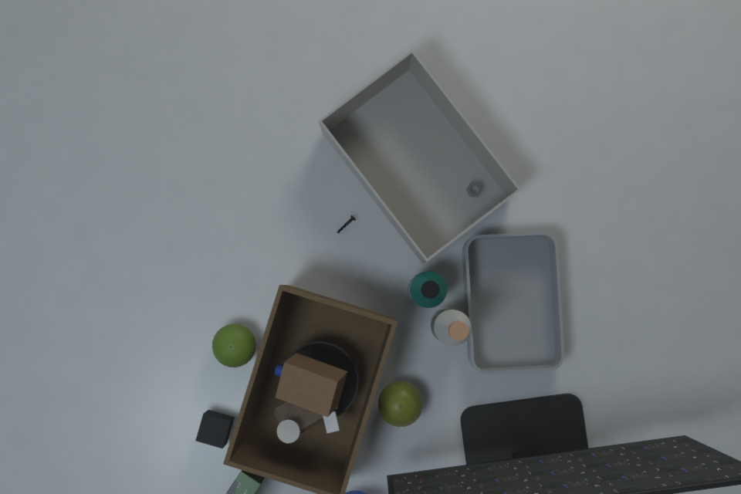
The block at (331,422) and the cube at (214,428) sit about 0.7 feet from each other.
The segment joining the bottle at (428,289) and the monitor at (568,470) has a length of 1.2 feet.
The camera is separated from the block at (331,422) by 4.8 feet.
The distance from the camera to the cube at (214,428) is 5.0 feet.
